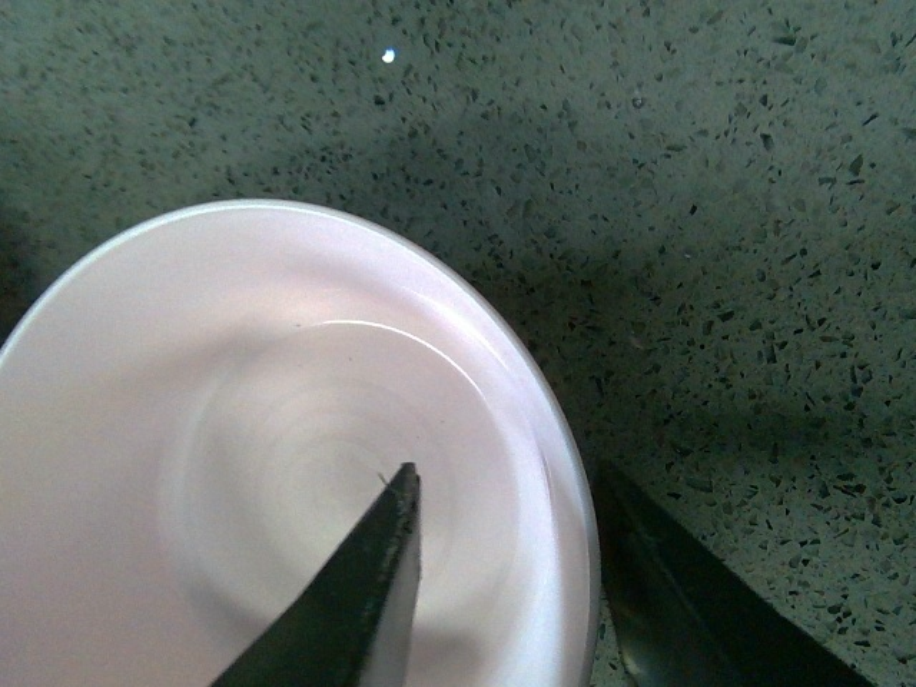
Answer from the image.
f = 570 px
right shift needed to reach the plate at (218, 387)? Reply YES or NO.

NO

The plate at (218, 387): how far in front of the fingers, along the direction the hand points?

3.9cm

